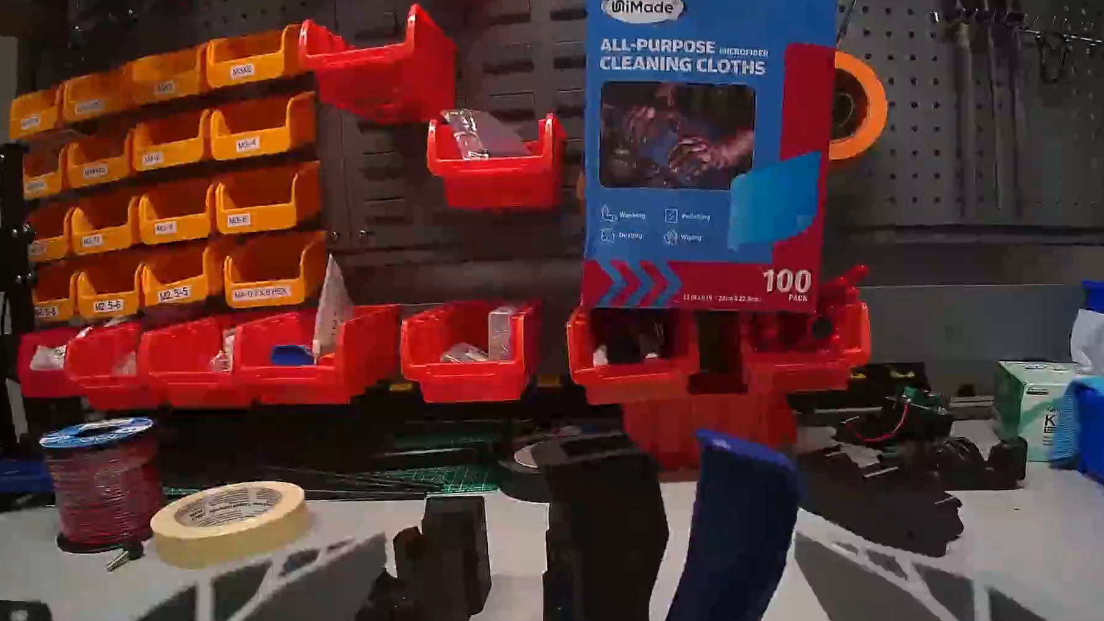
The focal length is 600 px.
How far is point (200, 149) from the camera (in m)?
0.566
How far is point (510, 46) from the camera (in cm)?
60.9
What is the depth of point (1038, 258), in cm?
63.5
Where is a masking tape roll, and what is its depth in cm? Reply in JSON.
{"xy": [194, 534], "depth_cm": 39.0}
